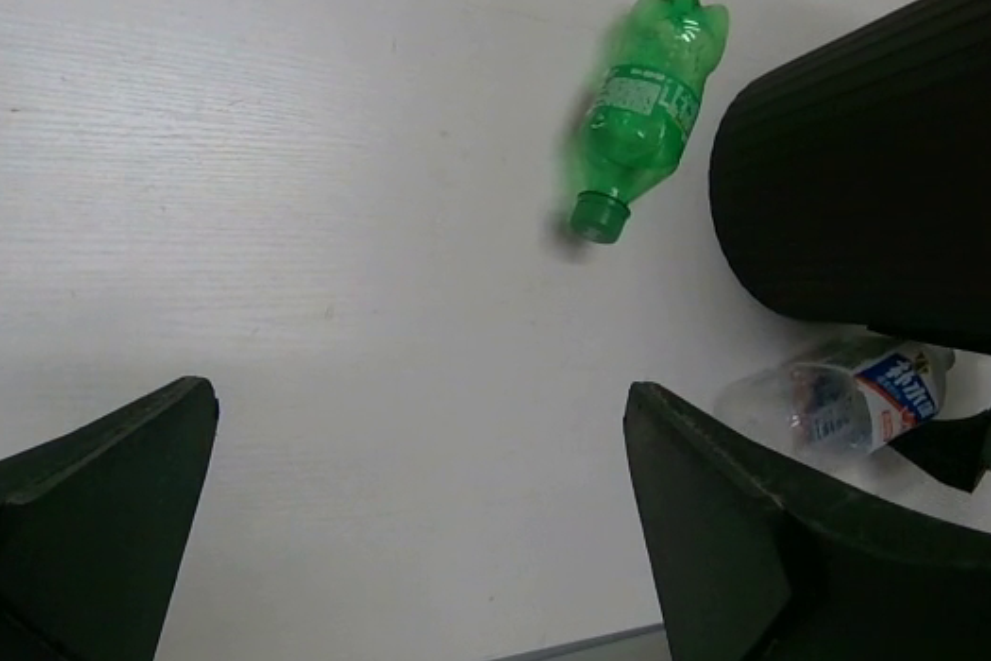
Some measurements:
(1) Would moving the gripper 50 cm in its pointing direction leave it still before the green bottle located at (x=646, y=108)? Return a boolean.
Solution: false
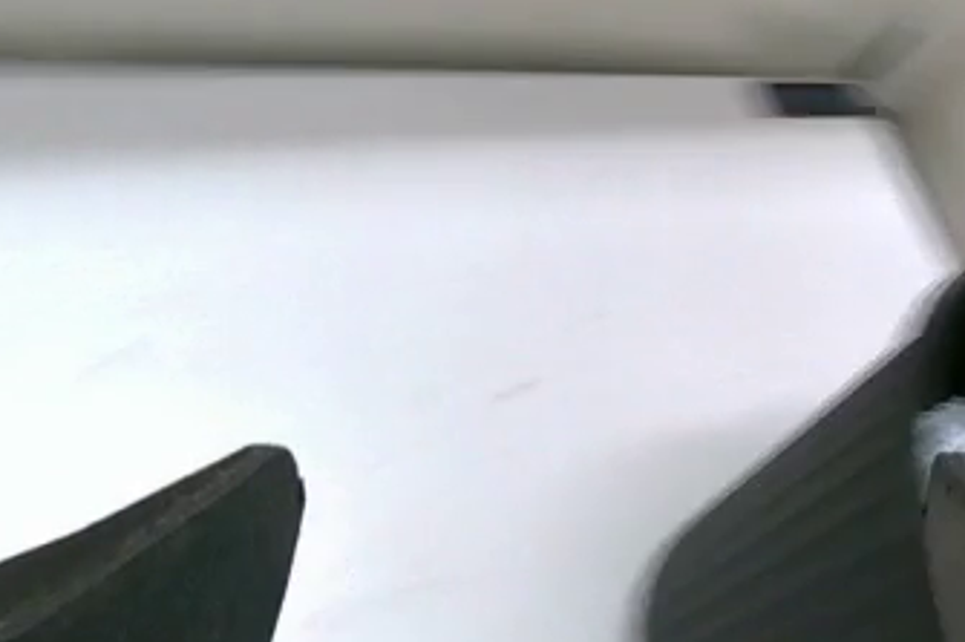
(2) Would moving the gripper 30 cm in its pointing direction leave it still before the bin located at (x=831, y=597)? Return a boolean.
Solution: false
